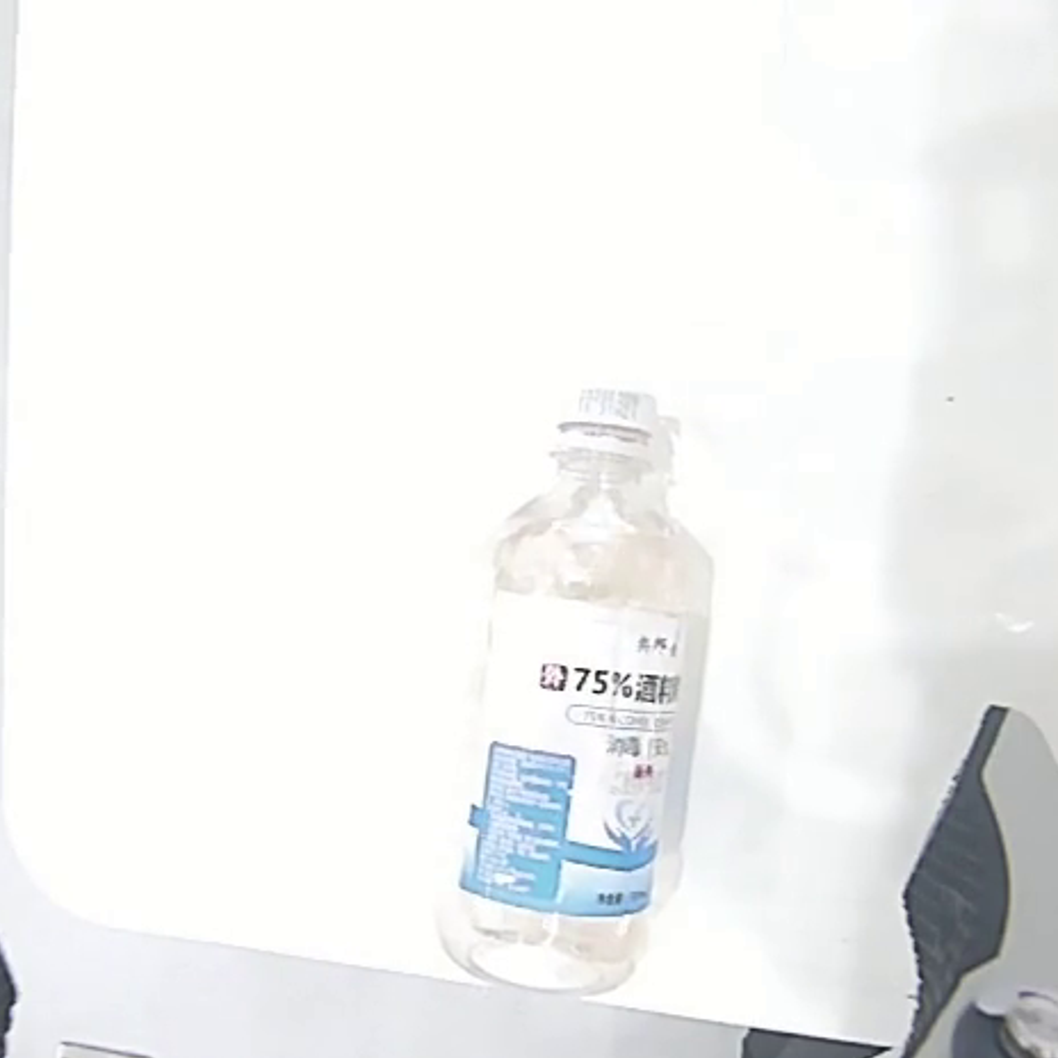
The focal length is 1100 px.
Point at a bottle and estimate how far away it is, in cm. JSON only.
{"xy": [575, 783], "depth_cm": 31.3}
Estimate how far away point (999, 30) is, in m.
0.32
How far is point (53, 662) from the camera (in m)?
0.43
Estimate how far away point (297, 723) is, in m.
0.40
